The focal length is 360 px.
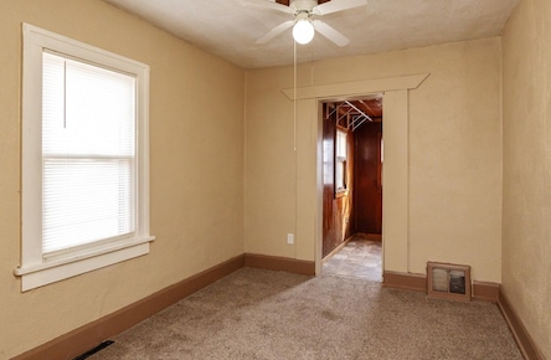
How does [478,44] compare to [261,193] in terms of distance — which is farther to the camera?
[261,193]

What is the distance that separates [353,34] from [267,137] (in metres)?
1.61

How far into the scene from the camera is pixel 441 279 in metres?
3.79

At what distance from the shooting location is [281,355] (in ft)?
8.28

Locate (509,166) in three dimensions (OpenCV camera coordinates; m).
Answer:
(1.97, -0.12, 3.28)

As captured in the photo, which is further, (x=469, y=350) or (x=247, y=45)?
(x=247, y=45)

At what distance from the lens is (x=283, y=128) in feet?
14.6

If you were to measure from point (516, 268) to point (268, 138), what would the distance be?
2.75 metres

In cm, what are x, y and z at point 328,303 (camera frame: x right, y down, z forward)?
(48, 116, 352)

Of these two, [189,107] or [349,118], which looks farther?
[349,118]

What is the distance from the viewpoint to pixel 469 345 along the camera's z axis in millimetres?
2760

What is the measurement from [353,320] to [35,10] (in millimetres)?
3236

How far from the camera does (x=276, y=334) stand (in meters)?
2.83

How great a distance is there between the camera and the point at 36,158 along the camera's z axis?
211 cm

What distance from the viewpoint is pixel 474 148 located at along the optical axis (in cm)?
373

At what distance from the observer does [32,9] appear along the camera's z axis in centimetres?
207

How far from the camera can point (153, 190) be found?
3108 millimetres

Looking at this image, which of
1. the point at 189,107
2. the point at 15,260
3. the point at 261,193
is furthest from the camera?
the point at 261,193

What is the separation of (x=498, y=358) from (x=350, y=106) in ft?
12.7

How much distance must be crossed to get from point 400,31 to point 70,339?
143 inches

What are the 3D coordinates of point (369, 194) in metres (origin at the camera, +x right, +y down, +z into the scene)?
(1.75, 0.26, 7.12)

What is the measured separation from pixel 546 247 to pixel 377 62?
8.21 feet

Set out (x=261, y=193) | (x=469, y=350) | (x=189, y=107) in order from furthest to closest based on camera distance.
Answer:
(x=261, y=193)
(x=189, y=107)
(x=469, y=350)
